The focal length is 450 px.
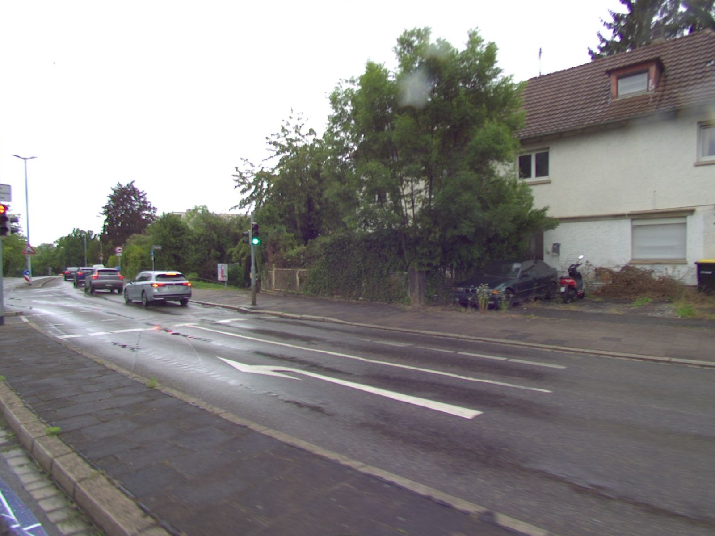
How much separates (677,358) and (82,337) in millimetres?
12250

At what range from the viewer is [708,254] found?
1407 cm

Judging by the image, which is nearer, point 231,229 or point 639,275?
point 639,275

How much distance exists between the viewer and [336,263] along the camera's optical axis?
57.9ft

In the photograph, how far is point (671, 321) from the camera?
10.2m

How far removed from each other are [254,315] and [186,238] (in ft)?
93.3

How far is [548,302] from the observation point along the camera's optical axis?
13609mm

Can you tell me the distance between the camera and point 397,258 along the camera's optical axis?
596 inches

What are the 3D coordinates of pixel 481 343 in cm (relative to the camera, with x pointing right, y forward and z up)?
(259, 934, -152)

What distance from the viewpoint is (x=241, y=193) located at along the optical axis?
2789cm

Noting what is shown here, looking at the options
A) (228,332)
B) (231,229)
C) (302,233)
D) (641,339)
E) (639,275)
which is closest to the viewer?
(641,339)

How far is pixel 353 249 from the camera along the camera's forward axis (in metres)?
16.8

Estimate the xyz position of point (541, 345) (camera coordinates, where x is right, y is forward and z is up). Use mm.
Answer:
(3571, 8721, -1472)

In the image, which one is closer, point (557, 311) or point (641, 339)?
point (641, 339)

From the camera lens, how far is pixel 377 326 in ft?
38.7

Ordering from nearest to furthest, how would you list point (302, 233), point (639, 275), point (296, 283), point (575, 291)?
point (575, 291) → point (639, 275) → point (296, 283) → point (302, 233)

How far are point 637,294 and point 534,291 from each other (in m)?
3.59

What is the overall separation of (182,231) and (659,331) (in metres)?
39.0

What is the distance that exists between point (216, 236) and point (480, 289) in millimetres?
35976

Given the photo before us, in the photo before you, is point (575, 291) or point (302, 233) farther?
point (302, 233)

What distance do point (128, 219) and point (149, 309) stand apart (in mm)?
62304

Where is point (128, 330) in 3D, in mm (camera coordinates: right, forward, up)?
(-6164, 11907, -1628)

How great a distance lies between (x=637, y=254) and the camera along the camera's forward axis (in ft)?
50.8
